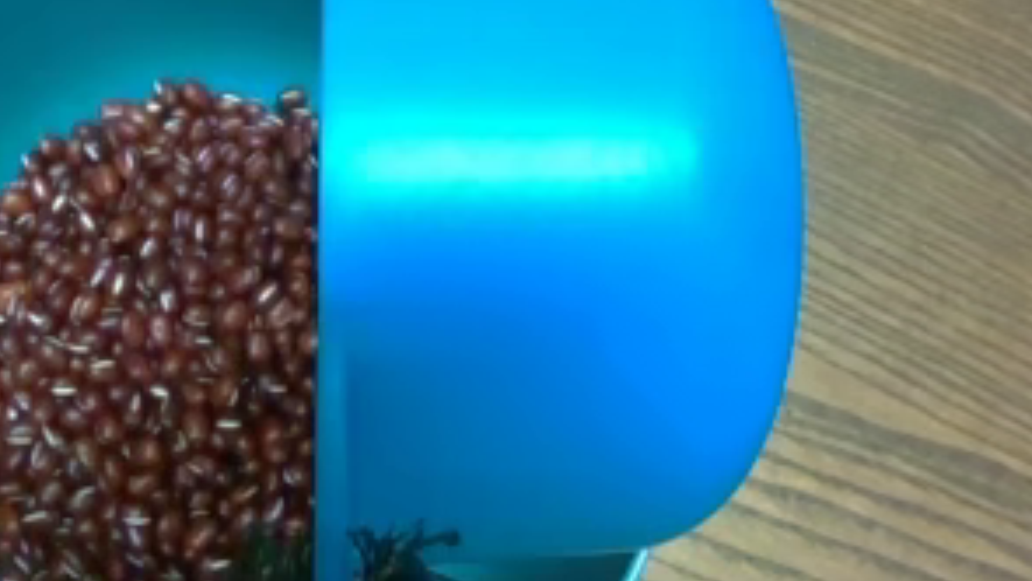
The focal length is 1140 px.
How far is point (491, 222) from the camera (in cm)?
10.0
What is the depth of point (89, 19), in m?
0.234
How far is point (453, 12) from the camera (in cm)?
10.4
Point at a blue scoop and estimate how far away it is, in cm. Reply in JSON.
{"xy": [557, 92], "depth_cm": 10.2}
